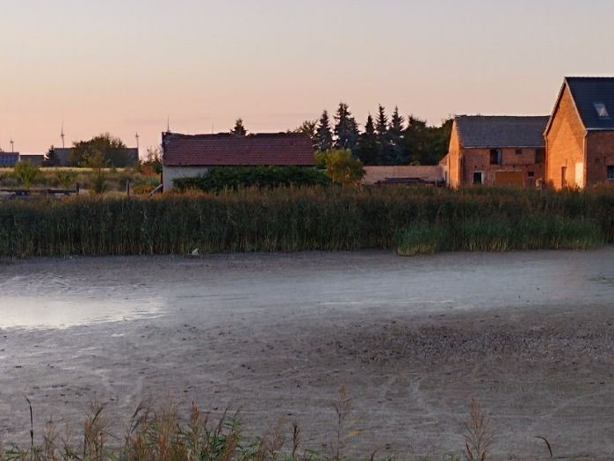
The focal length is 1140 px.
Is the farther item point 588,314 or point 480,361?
point 588,314

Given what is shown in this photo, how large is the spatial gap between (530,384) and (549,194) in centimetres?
2222

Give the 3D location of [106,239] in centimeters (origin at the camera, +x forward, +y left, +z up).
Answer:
(2858, 495, -25)

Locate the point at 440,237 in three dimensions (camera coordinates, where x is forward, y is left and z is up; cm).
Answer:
(2792, -329, -19)

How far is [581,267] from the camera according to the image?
22.6 m

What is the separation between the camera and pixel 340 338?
505 inches

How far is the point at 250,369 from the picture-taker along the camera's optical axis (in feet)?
35.5

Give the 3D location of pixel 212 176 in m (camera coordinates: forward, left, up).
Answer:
(45.26, 3.70, 2.09)

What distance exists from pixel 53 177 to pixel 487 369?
7049 cm

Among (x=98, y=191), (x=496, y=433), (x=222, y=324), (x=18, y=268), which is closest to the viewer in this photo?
(x=496, y=433)

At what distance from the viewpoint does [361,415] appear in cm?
832

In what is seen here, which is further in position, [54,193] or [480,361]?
[54,193]

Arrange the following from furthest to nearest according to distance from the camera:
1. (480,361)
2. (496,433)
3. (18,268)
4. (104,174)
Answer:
(104,174)
(18,268)
(480,361)
(496,433)

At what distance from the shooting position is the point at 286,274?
22.3 m

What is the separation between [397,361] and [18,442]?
4.60 meters

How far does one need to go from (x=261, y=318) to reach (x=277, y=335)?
182 cm

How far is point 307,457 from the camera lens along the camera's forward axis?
5.43 meters

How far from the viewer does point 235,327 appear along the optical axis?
1400 cm

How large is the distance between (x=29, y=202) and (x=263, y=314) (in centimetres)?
1550

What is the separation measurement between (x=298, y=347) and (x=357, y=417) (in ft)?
13.1

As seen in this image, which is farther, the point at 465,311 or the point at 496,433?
the point at 465,311

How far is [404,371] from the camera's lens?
10.5 metres

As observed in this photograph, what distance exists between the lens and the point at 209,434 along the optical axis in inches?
201
